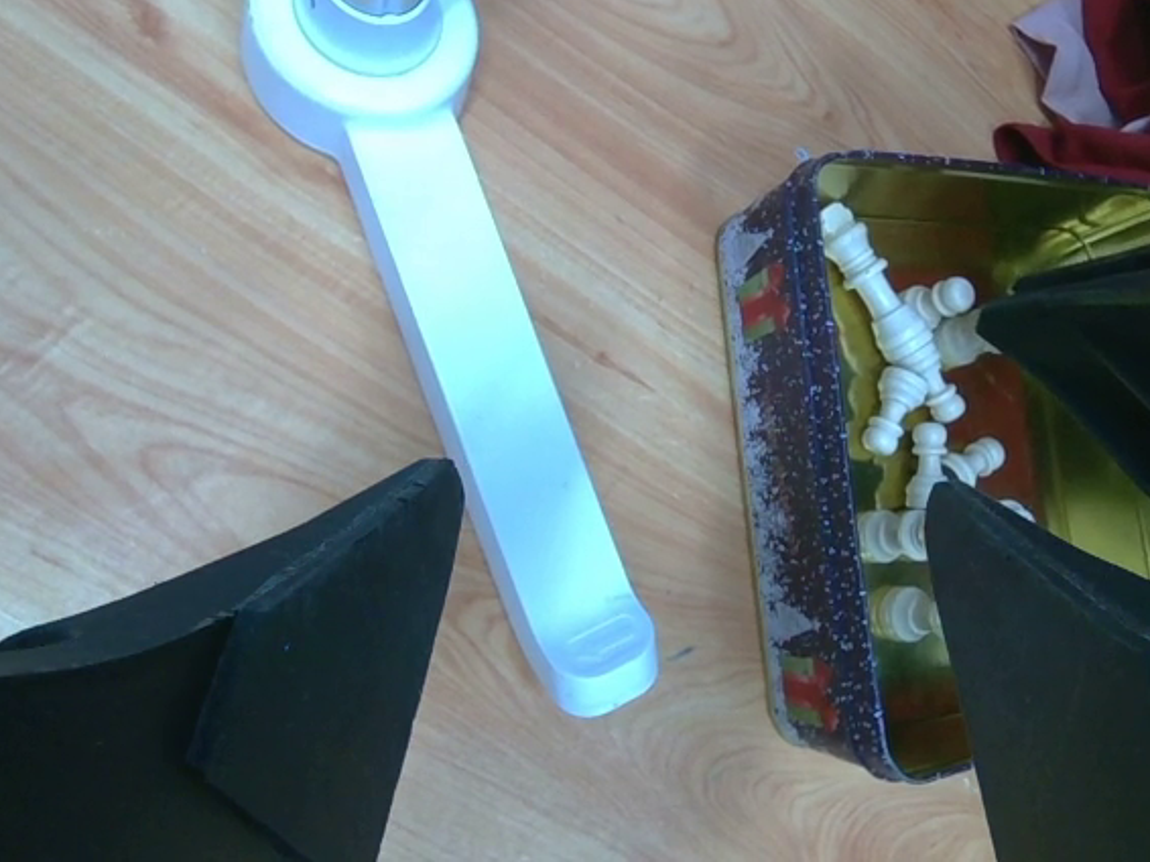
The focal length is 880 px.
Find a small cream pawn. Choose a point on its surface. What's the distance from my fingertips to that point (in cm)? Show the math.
Where the fingertips would meet: pixel (689, 492), depth ≈ 14.9 cm
Small cream pawn: pixel (903, 389), depth ≈ 28.2 cm
Forward = object depth - fingertip depth = 28.2 - 14.9 = 13.3 cm
Right of the fingertips ≈ 6.8 cm
Down from the fingertips ≈ -1.7 cm
Straight-line distance = √(forward² + right² + down²) = √(13.3² + 6.8² + (-1.7)²) = 15.0 cm
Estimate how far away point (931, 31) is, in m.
0.35
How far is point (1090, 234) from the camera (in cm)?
32.7
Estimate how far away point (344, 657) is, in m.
0.10
